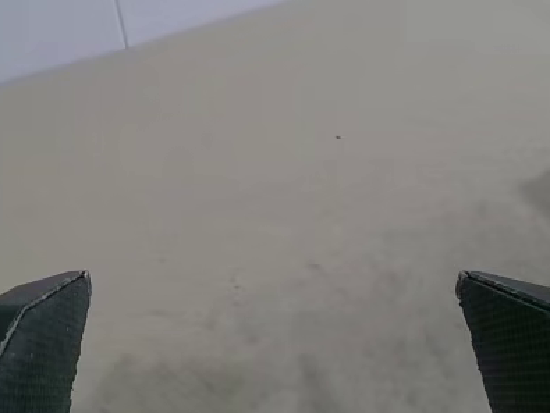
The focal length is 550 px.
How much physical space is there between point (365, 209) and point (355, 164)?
2.07 inches

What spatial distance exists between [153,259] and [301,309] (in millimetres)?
92

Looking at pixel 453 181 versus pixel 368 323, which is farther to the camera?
pixel 453 181

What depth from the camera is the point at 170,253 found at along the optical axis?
1.009 ft

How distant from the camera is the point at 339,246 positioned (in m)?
0.30

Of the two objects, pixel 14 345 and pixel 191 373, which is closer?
pixel 14 345

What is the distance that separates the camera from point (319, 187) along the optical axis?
353mm

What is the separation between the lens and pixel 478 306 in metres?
0.10

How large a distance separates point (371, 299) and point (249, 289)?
0.195 ft

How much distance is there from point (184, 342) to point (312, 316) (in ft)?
0.20

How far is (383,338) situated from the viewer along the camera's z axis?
24.5 cm

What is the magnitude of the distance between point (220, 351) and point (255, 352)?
0.052ft

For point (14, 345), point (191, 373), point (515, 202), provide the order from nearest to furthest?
point (14, 345)
point (191, 373)
point (515, 202)

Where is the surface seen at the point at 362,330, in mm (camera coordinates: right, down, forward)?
(40, 56, 250)

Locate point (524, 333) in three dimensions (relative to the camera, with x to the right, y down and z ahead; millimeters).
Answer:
(37, 19, 84)

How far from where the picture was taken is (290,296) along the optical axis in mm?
272

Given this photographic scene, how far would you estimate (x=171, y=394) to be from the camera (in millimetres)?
228

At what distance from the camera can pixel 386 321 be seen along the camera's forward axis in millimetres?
253

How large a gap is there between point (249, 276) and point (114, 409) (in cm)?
9.7

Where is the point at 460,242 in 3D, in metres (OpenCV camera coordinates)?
(0.097, 0.019, 0.295)

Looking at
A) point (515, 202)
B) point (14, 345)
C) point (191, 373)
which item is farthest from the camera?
point (515, 202)

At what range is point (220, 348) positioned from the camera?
24.7cm
